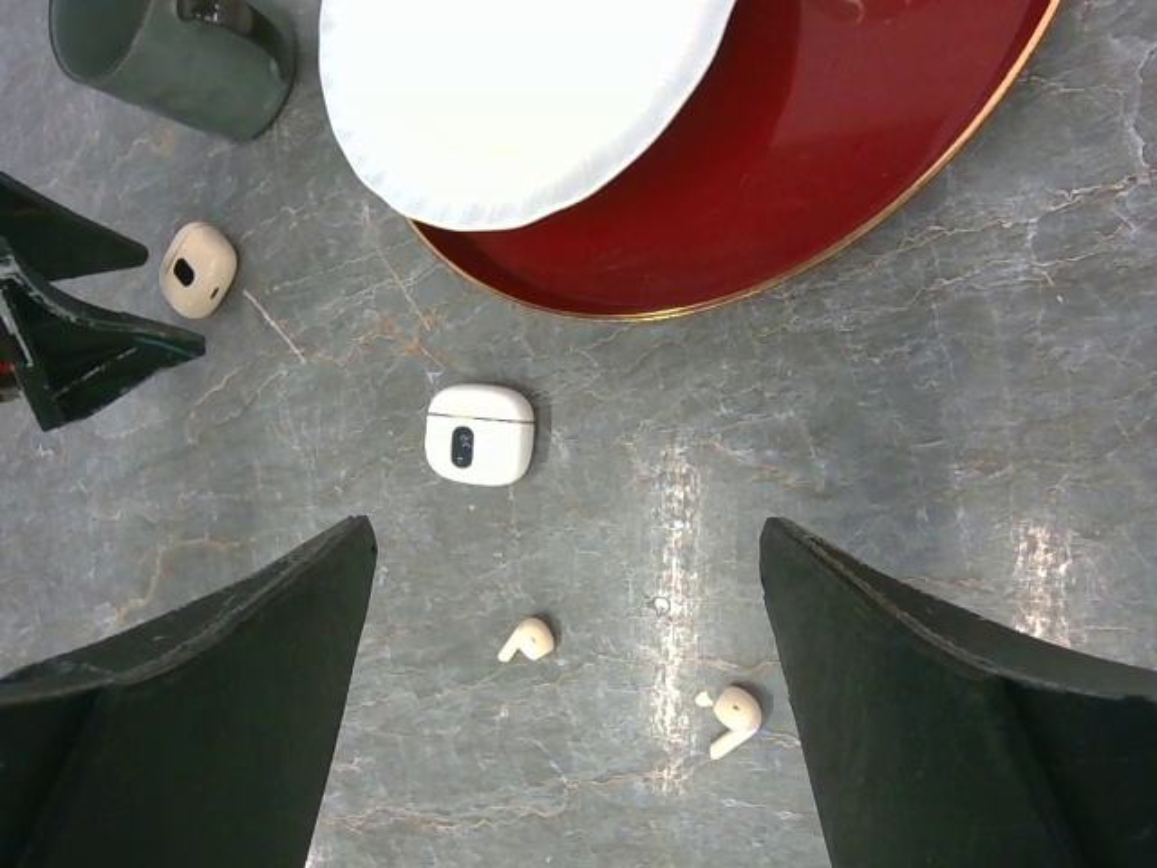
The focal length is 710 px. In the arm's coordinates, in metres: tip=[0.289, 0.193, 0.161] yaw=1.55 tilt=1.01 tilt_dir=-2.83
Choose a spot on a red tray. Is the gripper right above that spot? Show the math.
Red tray: pixel (828, 107)
Where the gripper would land: (745, 508)
Error right in the image ≈ 0.039 m
Error up in the image ≈ 0.152 m
Image right, in the arm's axes = (cos(yaw), sin(yaw)) = (cos(1.55), sin(1.55)) = (0.021, 1.000)
Image up, in the arm's axes = (-sin(yaw), cos(yaw)) = (-1.000, 0.021)
Move = error right · image right + error up · image up = 0.039 · (0.021, 1.000) + 0.152 · (-1.000, 0.021) = (-0.151, 0.042) m
New position = tip + move = (0.289, 0.193) + (-0.151, 0.042) = (0.138, 0.235) m
Length of the move = √((-0.151)² + 0.042²) = 0.157 m
Lined up (within 0.02 m)? 0.157 ≥ 0.02, so no
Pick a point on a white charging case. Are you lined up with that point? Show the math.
White charging case: pixel (479, 425)
Where the gripper would land: (745, 508)
Error right in the image ≈ -0.110 m
Error up in the image ≈ 0.037 m
Image right, in the arm's axes = (cos(yaw), sin(yaw)) = (cos(1.55), sin(1.55)) = (0.021, 1.000)
Image up, in the arm's axes = (-sin(yaw), cos(yaw)) = (-1.000, 0.021)
Move = error right · image right + error up · image up = -0.110 · (0.021, 1.000) + 0.037 · (-1.000, 0.021) = (-0.039, -0.109) m
New position = tip + move = (0.289, 0.193) + (-0.039, -0.109) = (0.250, 0.084) m
Length of the move = √((-0.039)² + (-0.109)²) = 0.116 m
Lined up (within 0.02 m)? 0.116 ≥ 0.02, so no
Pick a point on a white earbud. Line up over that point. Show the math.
White earbud: pixel (532, 637)
Where the gripper would land: (745, 508)
Error right in the image ≈ -0.093 m
Error up in the image ≈ -0.057 m
Image right, in the arm's axes = (cos(yaw), sin(yaw)) = (cos(1.55), sin(1.55)) = (0.021, 1.000)
Image up, in the arm's axes = (-sin(yaw), cos(yaw)) = (-1.000, 0.021)
Move = error right · image right + error up · image up = -0.093 · (0.021, 1.000) + (-0.057) · (-1.000, 0.021) = (0.055, -0.094) m
New position = tip + move = (0.289, 0.193) + (0.055, -0.094) = (0.344, 0.099) m
Length of the move = √(0.055² + (-0.094)²) = 0.109 m
Lined up before moving (within 0.02 m)? 0.109 ≥ 0.02, so no
